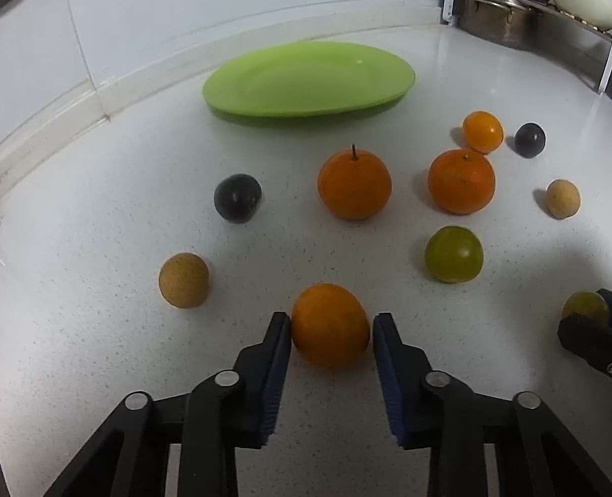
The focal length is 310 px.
[request] I want to know how far the point at (557, 219) is from the camera. Report lengths in cm.
[reply] 16.0 centimeters
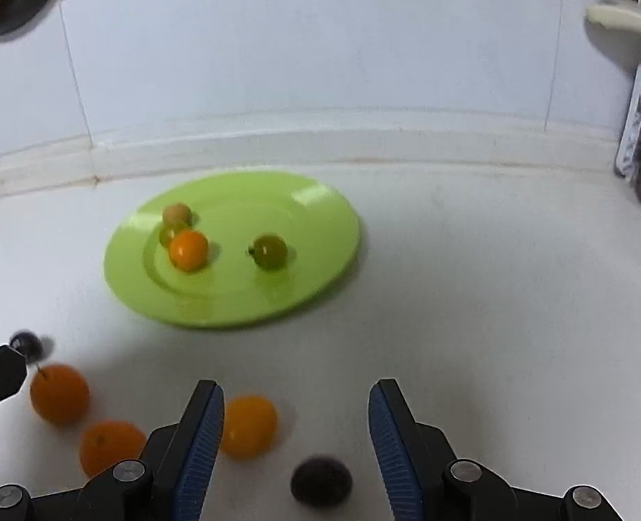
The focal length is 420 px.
[request] I want to know how far the point at (591, 35) is from the camera. Report lengths in cm.
[reply] 39.1 centimeters
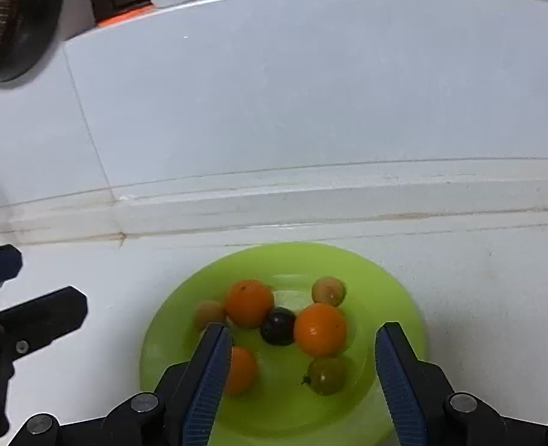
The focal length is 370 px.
[request] I want to know how far the point at (180, 22) is from the camera. Report lengths in cm.
[reply] 30.1 centimeters
